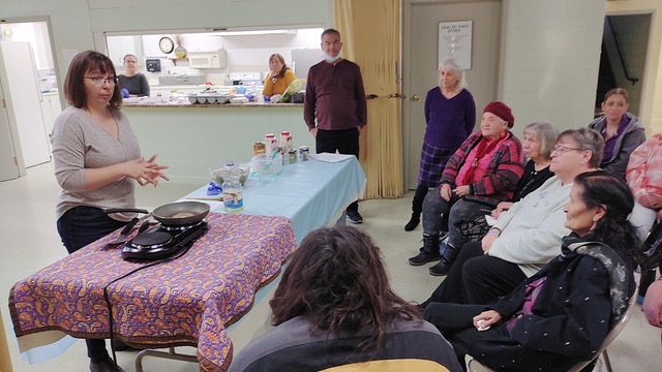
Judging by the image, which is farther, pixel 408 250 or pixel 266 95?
pixel 266 95

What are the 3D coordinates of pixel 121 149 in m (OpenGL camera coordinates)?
(-0.91, 0.16, -2.13)

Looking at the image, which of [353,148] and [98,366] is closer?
[98,366]

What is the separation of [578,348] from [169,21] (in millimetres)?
5036

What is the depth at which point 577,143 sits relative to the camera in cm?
217

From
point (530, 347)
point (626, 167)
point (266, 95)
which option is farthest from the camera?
point (266, 95)

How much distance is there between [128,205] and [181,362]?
812 millimetres

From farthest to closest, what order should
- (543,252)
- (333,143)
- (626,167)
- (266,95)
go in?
(266,95) → (333,143) → (626,167) → (543,252)

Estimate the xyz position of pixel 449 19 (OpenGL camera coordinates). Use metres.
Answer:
(1.12, 1.58, -4.61)

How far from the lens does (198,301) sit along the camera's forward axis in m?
1.46

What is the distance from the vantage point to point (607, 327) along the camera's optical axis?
55.6 inches

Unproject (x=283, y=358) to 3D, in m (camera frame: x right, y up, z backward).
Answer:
(-0.10, -0.35, -0.99)

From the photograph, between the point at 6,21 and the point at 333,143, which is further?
the point at 6,21

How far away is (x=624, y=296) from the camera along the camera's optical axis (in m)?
1.41

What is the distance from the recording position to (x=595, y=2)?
4.13 m

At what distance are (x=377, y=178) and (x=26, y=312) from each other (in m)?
3.57

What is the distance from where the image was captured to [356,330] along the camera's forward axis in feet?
3.30

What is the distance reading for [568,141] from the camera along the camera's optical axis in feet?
7.23

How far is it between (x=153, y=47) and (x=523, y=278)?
8044 mm

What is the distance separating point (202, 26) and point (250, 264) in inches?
160

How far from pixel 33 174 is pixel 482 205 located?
582cm

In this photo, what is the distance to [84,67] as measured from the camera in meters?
2.02

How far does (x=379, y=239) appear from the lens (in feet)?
12.8
